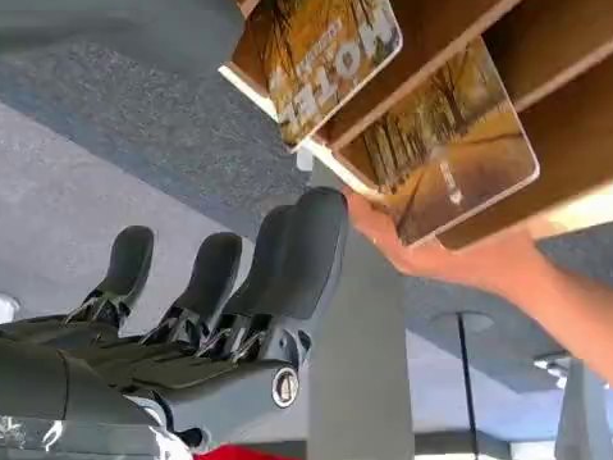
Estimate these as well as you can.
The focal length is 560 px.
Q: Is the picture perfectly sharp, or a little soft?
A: A little soft
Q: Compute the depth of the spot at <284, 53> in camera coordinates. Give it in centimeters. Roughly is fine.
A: 18 centimetres
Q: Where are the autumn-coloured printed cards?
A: In the slots of a wooden holder
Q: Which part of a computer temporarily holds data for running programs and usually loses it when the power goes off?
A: RAM
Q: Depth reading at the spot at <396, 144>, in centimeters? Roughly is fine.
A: 20 centimetres
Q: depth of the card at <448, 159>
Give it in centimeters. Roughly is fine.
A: 19 centimetres
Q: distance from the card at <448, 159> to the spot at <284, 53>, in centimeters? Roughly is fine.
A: 6 centimetres
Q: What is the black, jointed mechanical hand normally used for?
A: It is used for gripping and holding objects.
